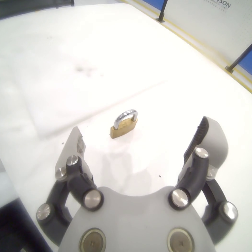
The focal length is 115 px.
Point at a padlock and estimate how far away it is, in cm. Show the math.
Position in the image: (124, 126)
Endpoints: (110, 132), (137, 115)
Size in pixels = √((137 − 110)² + (132 − 115)²) = 32 px
Physical size ≈ 5.0 cm
Distance from the camera = focal length × physical size ÷ size in pixels = 115 × 5.0 ÷ 32 = 18.0 cm
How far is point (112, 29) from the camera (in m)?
0.36
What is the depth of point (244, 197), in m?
0.20
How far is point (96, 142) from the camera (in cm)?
18.5
